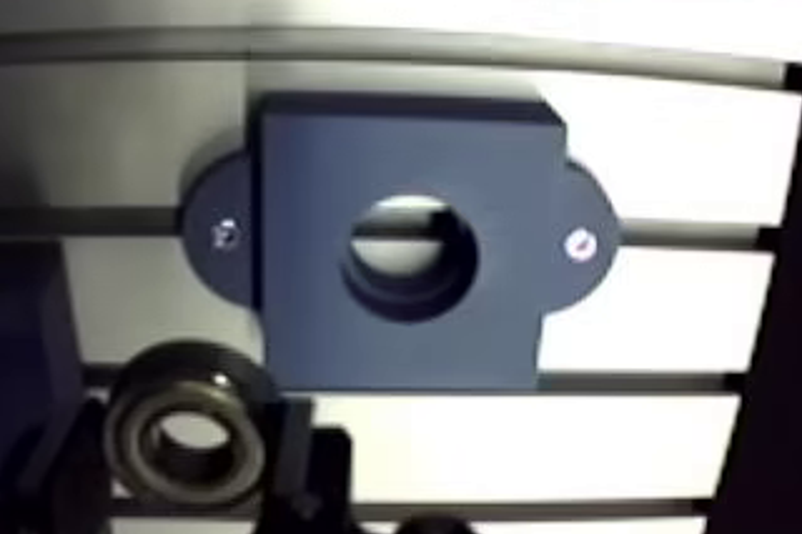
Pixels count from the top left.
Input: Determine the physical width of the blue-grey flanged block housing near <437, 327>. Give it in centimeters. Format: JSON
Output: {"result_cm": 7.6}
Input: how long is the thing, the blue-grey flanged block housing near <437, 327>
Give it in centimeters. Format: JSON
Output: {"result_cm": 11.6}
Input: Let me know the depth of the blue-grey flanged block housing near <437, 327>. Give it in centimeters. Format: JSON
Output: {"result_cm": 25.1}
